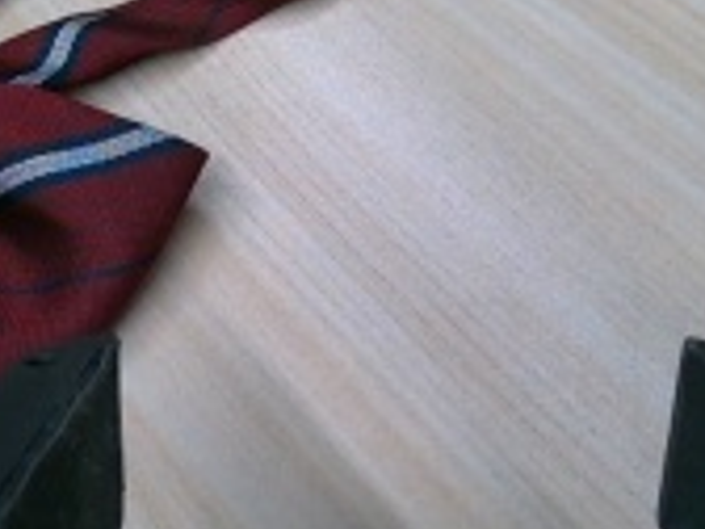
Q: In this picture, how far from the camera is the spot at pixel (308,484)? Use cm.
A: 13.4 centimeters.
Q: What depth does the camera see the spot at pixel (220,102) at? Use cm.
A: 16.1 centimeters.
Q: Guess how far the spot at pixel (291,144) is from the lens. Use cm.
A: 15.7 centimeters.
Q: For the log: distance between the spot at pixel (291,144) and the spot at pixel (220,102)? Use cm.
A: 1.6 centimeters.
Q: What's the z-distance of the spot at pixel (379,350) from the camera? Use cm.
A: 14.2 centimeters.
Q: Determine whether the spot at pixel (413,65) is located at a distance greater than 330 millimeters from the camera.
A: Nope.
